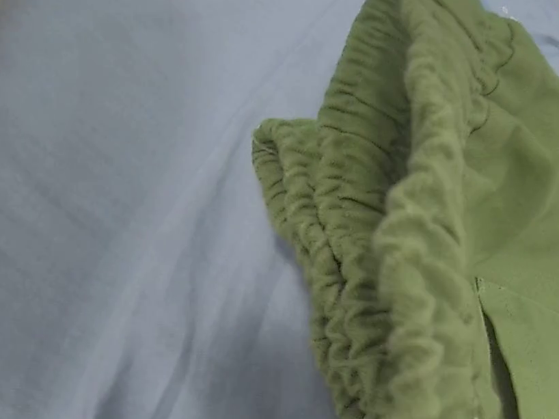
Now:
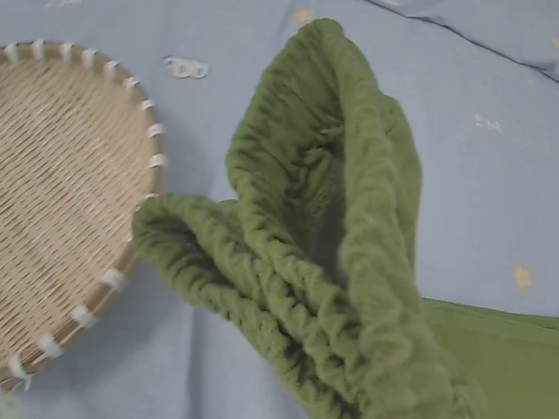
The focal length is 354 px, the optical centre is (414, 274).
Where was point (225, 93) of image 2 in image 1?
out of view
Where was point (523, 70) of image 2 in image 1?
out of view
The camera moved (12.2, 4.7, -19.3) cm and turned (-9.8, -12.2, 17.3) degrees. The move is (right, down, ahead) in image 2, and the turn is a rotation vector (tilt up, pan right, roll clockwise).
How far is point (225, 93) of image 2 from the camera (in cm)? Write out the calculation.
Match in image 1: out of view, so can't triangulate
Depth by eye ≈ 31.7 cm
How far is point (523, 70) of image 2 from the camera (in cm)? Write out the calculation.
Match in image 1: out of view, so can't triangulate
Depth by eye ≈ 63.8 cm
